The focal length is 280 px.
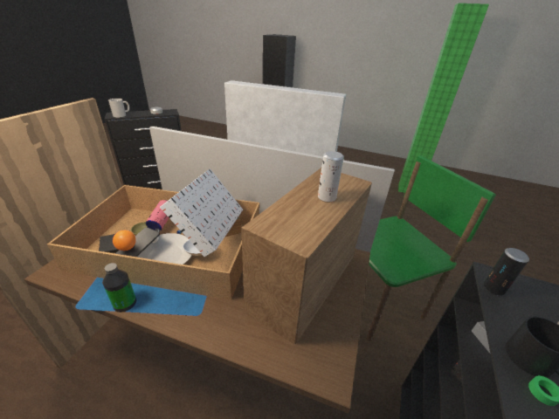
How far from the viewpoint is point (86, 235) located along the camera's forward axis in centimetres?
105.1

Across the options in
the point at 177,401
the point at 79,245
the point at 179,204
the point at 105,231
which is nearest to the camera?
the point at 179,204

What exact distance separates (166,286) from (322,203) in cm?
56.9

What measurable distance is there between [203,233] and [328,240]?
1.287ft

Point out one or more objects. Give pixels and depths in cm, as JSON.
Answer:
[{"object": "box", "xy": [203, 212], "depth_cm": 92.5}, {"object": "phone", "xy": [141, 242], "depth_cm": 100.3}, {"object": "can", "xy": [330, 176], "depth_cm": 75.2}, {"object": "bottle", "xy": [119, 288], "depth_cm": 80.0}]

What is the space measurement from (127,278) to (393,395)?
1261mm

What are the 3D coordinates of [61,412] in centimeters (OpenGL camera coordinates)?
(-91.3, -85.1, -119.4)

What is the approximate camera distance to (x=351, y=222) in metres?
0.85

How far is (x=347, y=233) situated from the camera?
2.814 ft

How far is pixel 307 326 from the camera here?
831mm

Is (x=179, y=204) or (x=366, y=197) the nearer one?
(x=179, y=204)

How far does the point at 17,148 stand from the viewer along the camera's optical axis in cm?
98.1

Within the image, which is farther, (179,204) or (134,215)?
(134,215)

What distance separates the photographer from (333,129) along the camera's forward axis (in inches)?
72.99

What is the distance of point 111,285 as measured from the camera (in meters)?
0.79

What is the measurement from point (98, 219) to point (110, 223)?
7.2 centimetres

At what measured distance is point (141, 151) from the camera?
2.25 m

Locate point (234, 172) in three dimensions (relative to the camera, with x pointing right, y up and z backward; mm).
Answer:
(-204, 168, -1291)
